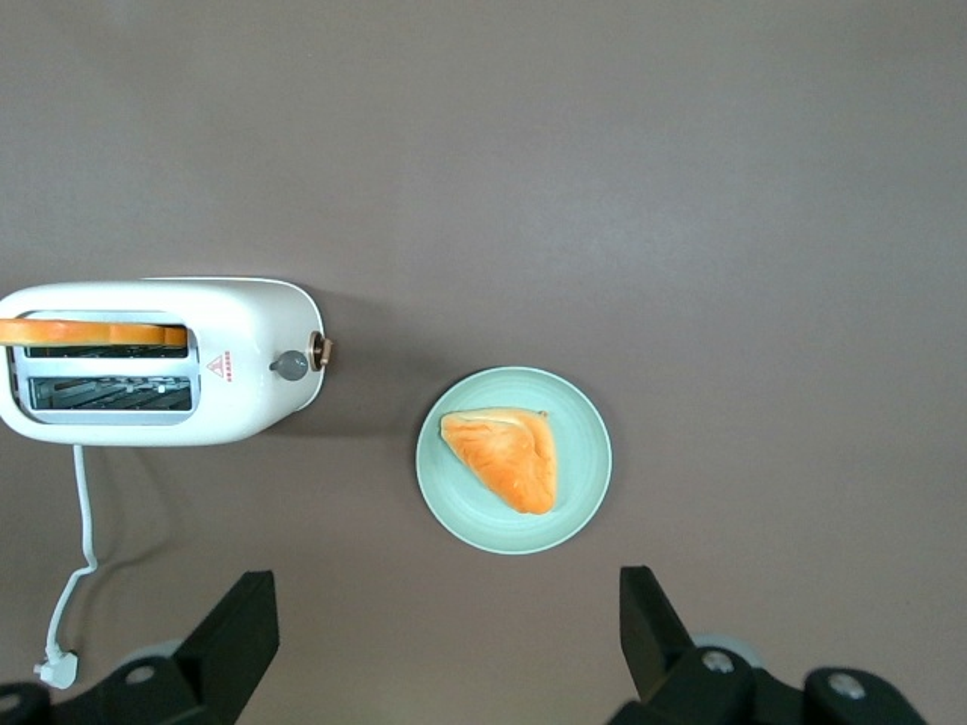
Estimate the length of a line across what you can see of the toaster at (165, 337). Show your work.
Real size ~ 13.0 cm
Edges: (165, 278), (165, 444)
Size in the image = 444 - 278 = 166 px
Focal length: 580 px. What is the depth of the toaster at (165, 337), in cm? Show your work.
Depth = focal length * real size / size in the image = 580 * 13.0 / 166 = 45.4 cm
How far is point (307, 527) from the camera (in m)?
0.633
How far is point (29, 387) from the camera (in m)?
0.457
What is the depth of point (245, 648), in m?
0.122
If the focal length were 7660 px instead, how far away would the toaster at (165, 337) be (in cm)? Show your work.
Depth = focal length * real size / size in the image = 7660 * 13.0 / 166 = 599.9 cm
